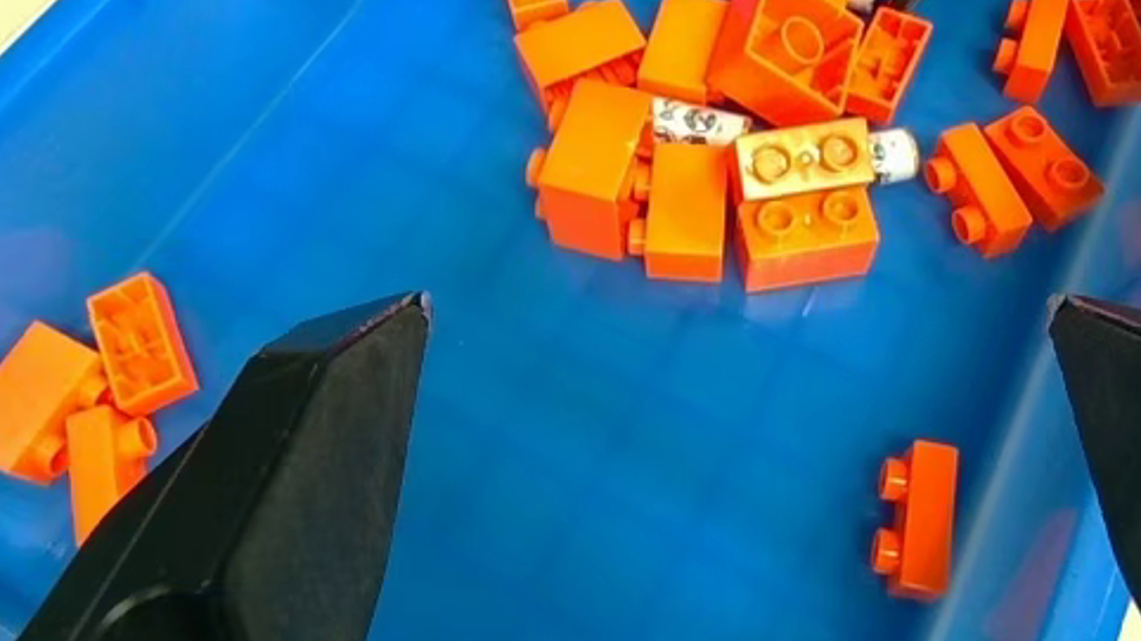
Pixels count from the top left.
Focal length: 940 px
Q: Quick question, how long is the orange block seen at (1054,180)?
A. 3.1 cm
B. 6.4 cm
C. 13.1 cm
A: A.
